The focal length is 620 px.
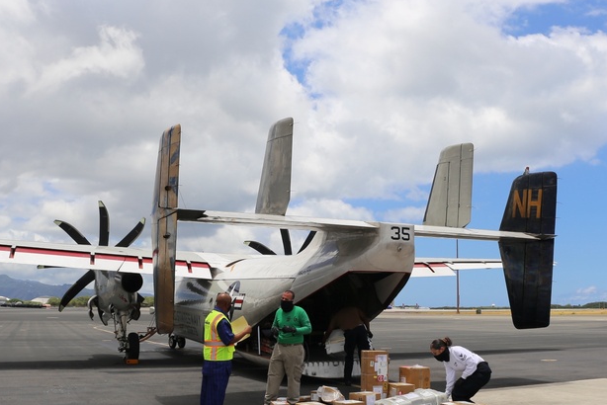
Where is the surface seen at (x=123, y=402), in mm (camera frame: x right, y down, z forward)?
(-2999, 3340, 10278)

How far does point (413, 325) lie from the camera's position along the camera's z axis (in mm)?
44631

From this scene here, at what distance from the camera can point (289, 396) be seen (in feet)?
31.2

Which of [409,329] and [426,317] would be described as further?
[426,317]

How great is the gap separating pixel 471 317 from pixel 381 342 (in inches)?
1668

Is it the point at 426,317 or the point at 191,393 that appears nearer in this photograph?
the point at 191,393

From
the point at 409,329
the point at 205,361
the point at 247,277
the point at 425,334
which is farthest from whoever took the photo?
the point at 409,329

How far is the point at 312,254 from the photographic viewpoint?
1258cm

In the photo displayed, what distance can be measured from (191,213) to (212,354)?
222 cm

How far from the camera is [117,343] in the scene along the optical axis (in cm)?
2528

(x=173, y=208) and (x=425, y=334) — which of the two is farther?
(x=425, y=334)

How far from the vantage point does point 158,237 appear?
9.80m

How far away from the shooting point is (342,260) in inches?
453

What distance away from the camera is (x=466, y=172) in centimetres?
1215

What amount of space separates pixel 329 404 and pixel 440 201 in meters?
4.72

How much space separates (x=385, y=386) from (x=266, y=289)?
4056mm

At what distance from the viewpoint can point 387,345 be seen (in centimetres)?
2423

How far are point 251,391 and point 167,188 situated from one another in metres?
4.42

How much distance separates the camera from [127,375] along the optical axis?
14253 mm

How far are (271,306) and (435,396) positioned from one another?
531 centimetres

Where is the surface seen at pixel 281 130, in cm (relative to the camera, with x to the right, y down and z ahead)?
(-37, -121, 1079)

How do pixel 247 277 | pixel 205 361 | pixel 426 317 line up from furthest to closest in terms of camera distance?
pixel 426 317 > pixel 247 277 > pixel 205 361

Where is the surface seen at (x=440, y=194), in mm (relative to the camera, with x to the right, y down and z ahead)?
(2720, -156, 12291)
